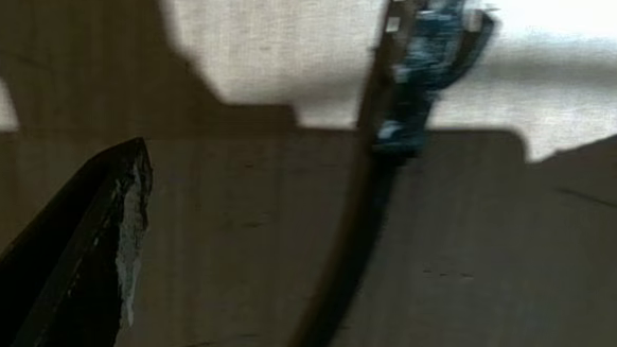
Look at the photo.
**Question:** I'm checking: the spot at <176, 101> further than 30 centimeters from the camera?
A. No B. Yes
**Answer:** A. No

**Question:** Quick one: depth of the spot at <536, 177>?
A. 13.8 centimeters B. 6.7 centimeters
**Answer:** A. 13.8 centimeters

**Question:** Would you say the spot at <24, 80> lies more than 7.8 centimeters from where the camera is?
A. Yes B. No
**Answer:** A. Yes

